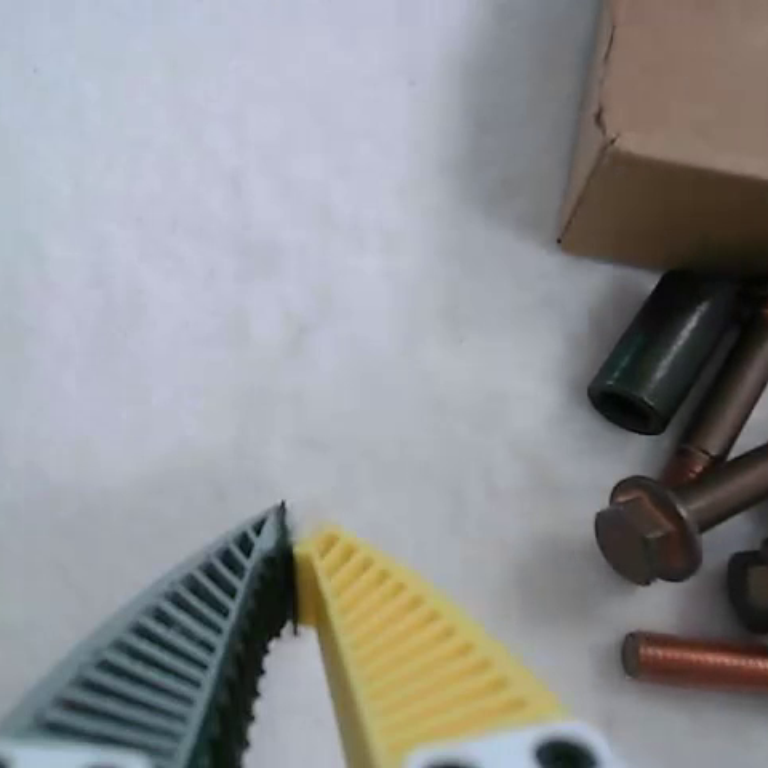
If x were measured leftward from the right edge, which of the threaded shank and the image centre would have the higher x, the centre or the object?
The centre

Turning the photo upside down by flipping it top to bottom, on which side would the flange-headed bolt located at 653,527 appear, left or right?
Right

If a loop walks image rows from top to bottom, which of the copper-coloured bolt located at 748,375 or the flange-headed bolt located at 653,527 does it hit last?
The flange-headed bolt

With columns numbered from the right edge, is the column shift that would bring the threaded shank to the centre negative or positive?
Positive

